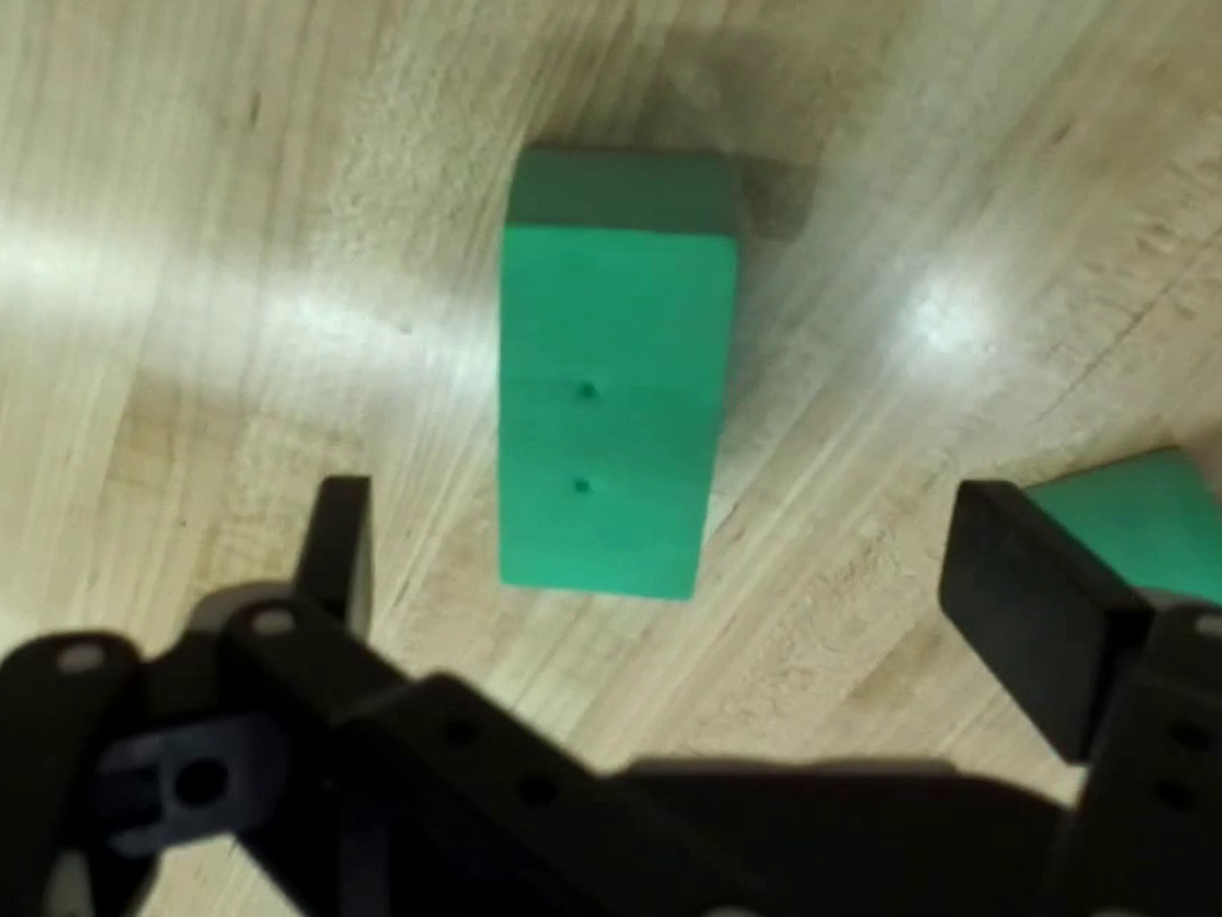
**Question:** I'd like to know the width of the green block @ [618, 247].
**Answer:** ~4 cm

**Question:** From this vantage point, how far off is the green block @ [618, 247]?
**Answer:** ~16 cm

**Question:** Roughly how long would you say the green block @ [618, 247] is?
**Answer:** ~8 cm

